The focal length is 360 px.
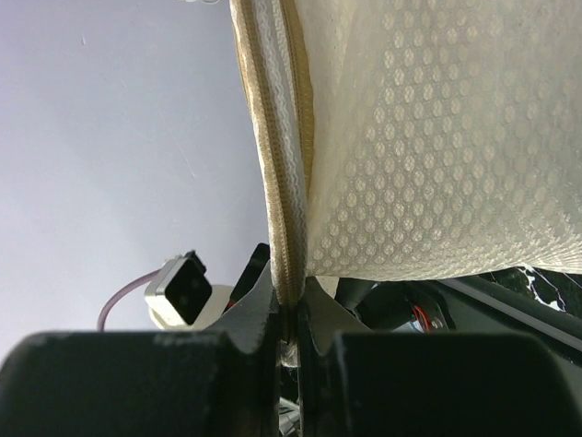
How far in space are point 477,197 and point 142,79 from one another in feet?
2.256

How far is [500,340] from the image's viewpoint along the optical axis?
0.109 ft

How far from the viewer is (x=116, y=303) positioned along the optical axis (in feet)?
2.421

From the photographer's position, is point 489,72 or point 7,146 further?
point 7,146

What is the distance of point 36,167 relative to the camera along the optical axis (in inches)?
26.38

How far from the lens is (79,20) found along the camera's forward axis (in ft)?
2.122

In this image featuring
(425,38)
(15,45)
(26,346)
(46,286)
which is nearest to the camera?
(26,346)

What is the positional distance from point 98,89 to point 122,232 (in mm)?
271

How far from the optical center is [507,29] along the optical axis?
0.143 meters

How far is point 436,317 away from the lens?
0.419 m

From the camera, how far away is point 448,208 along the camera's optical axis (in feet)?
0.469

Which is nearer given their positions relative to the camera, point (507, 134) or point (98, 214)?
point (507, 134)

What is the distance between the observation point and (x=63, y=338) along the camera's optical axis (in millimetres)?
34

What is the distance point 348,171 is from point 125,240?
2.219ft

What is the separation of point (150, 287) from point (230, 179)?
1.534 ft

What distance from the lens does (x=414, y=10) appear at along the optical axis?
0.140 m

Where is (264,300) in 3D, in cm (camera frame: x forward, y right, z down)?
(10.1, -0.7, 2.3)

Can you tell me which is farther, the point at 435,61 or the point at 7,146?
the point at 7,146

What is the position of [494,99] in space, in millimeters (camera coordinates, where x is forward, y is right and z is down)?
(143, 82, -48)

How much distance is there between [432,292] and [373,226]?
31.0cm

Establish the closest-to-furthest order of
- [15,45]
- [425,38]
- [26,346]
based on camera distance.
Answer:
[26,346] < [425,38] < [15,45]

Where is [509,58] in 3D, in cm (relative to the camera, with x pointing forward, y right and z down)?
(14.3, 8.8, -6.4)
